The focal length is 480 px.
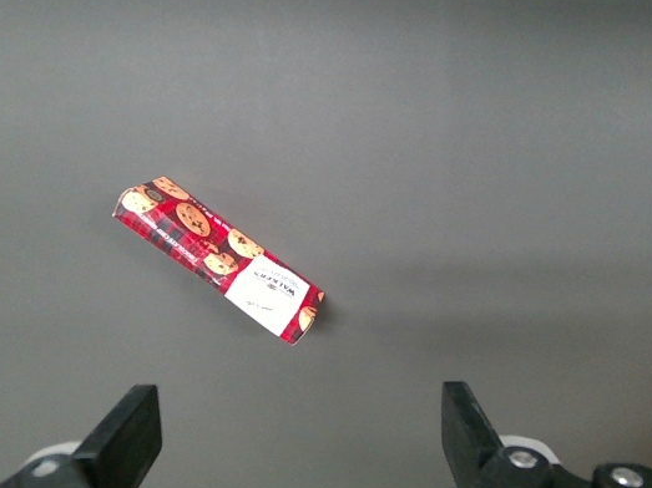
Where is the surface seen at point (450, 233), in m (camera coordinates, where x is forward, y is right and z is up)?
(0.549, 0.142, 0.012)

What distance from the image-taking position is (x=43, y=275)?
0.563 metres

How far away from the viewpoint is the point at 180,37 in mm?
510

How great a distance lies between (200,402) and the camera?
0.597m

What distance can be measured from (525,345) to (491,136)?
0.252 meters

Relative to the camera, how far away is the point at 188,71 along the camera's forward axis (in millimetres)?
518

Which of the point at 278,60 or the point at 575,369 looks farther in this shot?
the point at 575,369

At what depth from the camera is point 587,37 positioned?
502 mm

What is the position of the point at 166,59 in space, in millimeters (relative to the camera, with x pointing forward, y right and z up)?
(515, -172, 199)

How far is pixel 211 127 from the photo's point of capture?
529 millimetres

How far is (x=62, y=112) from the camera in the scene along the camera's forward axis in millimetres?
527

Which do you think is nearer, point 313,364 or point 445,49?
point 445,49

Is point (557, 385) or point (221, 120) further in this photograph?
point (557, 385)

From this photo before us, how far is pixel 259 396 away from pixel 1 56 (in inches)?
18.83

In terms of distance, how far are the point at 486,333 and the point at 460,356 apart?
42 millimetres

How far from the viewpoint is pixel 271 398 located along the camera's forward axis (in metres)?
0.595

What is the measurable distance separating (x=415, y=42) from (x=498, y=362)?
1.258 feet

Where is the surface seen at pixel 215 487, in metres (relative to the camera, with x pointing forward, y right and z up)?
(0.628, -0.142, -0.312)

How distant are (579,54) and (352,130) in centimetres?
25.6

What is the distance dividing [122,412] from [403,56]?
0.477 metres

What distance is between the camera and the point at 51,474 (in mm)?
97
